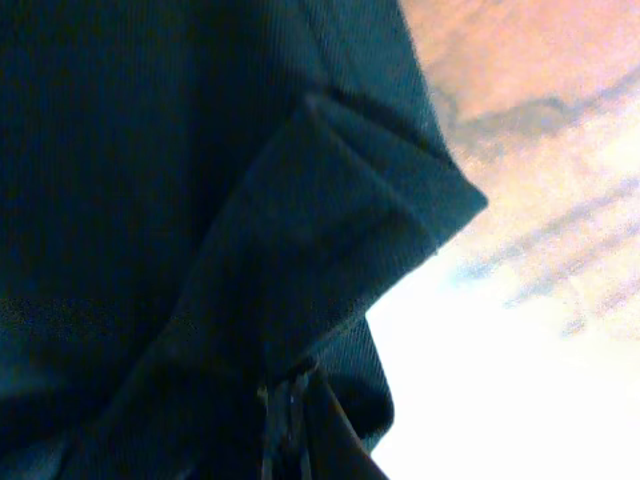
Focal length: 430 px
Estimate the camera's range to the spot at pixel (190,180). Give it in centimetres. I'd estimate 9.1 centimetres.
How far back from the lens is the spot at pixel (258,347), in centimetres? Around 9.9 centimetres.
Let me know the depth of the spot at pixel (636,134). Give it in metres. Its depth is about 0.113 metres.
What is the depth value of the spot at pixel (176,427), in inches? The depth is 3.9 inches.
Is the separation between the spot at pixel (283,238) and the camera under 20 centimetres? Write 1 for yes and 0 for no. 1
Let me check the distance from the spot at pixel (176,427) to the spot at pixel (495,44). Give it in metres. Roughly 0.114 metres in a straight line.
